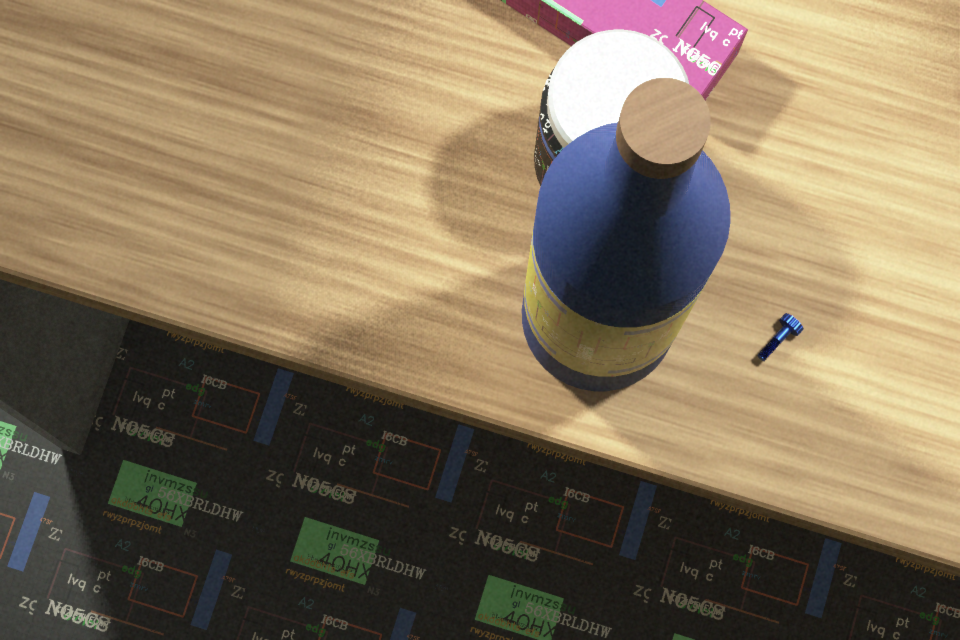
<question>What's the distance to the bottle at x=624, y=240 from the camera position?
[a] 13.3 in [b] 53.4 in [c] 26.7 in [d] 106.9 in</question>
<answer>c</answer>
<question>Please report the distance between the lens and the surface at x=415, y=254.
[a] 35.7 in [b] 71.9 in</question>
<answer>a</answer>
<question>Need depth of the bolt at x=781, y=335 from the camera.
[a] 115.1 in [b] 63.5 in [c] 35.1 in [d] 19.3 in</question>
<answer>c</answer>
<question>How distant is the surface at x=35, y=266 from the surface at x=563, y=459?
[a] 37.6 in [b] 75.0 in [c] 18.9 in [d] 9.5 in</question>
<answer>a</answer>
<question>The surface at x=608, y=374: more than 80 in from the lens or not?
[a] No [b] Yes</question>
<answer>a</answer>
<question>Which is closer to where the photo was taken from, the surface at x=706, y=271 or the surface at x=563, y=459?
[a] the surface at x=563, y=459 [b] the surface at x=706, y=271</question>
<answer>b</answer>
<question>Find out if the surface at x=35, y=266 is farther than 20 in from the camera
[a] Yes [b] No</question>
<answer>a</answer>
